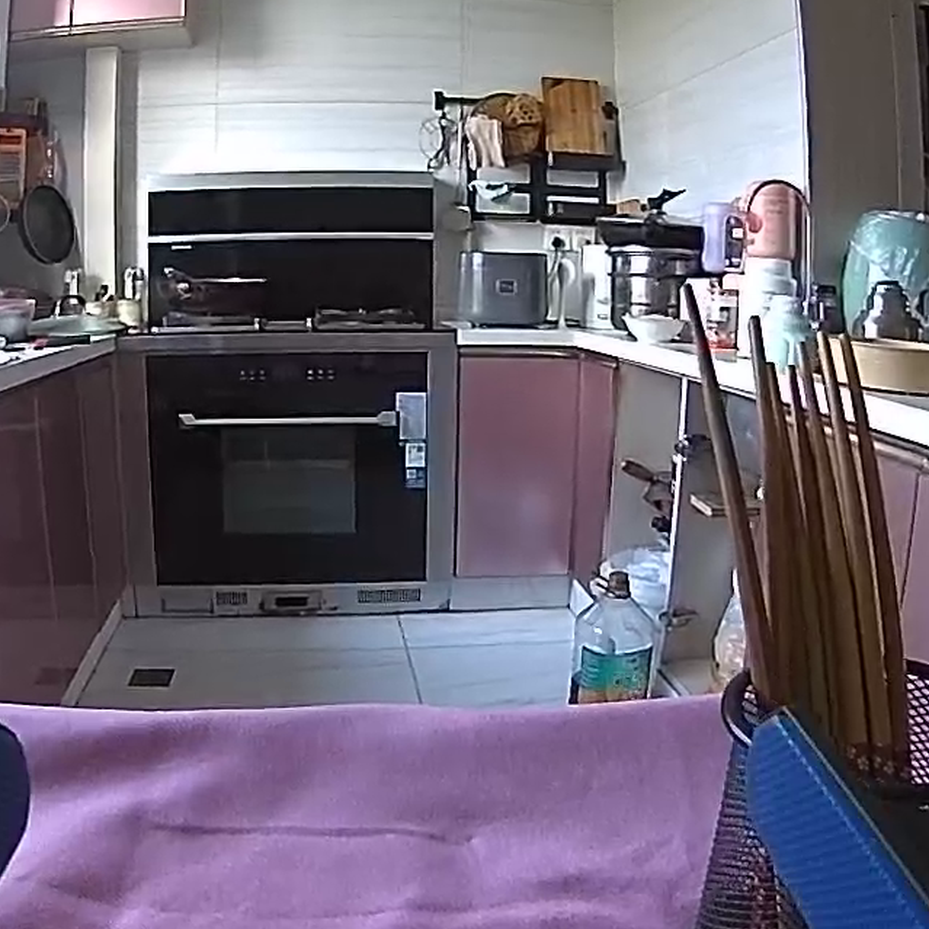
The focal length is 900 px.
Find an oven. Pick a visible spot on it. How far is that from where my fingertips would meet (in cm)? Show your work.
Where the fingertips would meet: pixel (385, 699), depth ~ 13.1 cm
Oven: pixel (288, 468), depth ~ 239.7 cm
Forward = object depth - fingertip depth = 239.7 - 13.1 = 226.6 cm
Right of the fingertips ~ -26.3 cm
Down from the fingertips ~ -3.0 cm
Straight-line distance = sqrt(forward**2 + right**2 + down**2) = sqrt(226.6**2 + (-26.3)**2 + (-3.0)**2) = 228.1 cm
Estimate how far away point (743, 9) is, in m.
1.832
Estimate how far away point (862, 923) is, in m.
0.074
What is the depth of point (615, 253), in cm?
215.7
